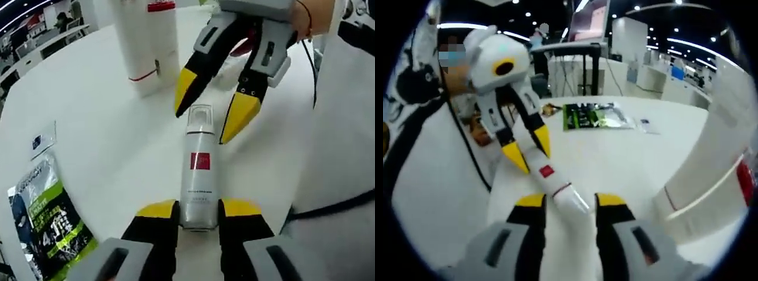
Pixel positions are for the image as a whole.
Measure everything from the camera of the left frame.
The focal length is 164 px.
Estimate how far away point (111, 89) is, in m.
0.252
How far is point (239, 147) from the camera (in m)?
0.167
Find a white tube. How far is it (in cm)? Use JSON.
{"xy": [129, 27], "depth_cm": 15.4}
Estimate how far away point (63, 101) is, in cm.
24.1
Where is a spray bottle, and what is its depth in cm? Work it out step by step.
Location: (199, 171)
Edges: (183, 165), (217, 168)
Size in pixels = sqrt((217 - 183)**2 + (168 - 165)**2) = 34 px
True size ~ 2.6 cm
Depth = focal length * true size / size in pixels = 164 * 2.6 / 34 = 12.5 cm
